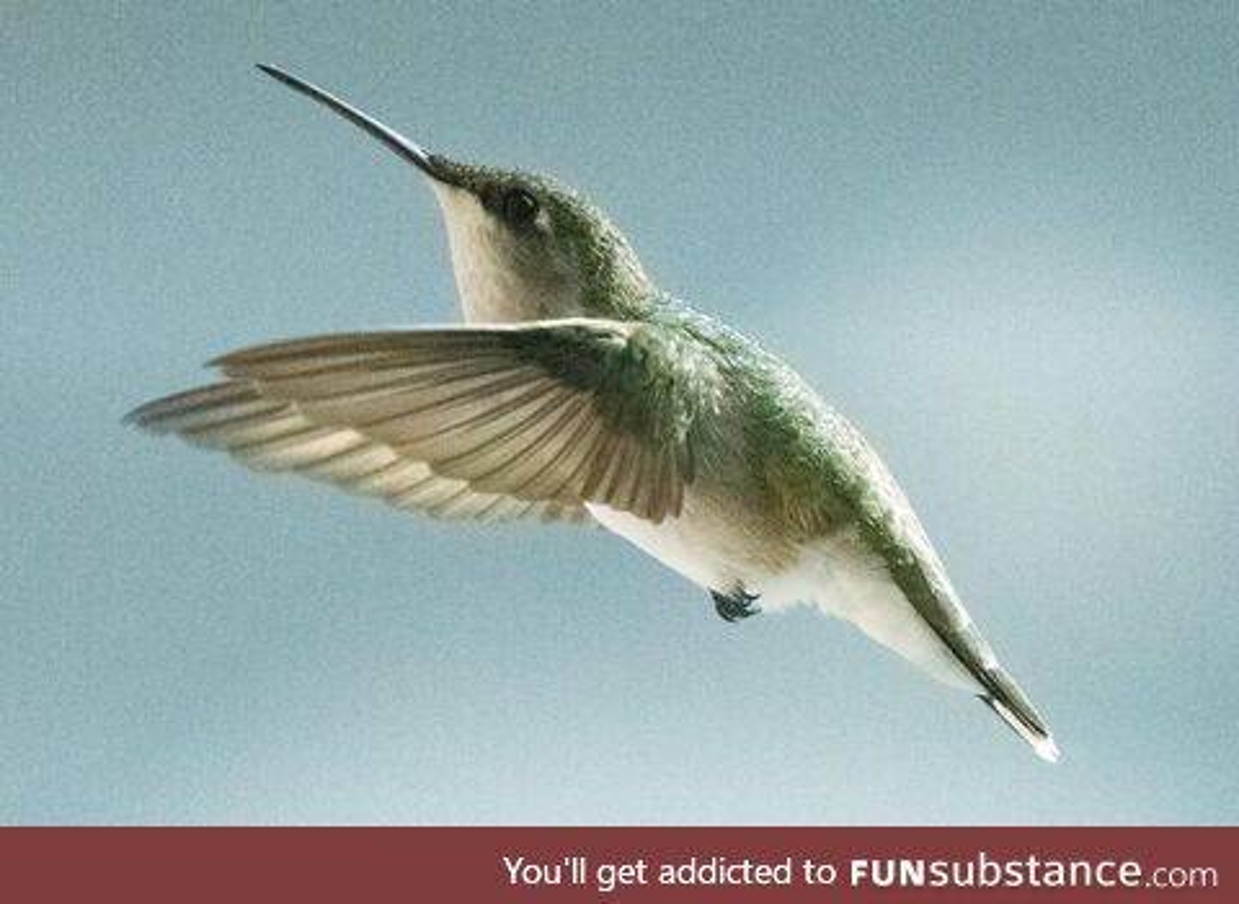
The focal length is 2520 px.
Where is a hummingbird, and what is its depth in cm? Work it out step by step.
Location: (602, 422)
Opposite edges: (215, 360), (1051, 739)
Apparent size = √((1051 − 215)² + (739 − 360)²) = 918 px
True size ≈ 7.8 cm
Depth = focal length × true size / apparent size = 2520 × 7.8 / 918 = 21.4 cm
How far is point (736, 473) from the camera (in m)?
0.225
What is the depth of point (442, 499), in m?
0.208
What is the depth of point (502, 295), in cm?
21.7
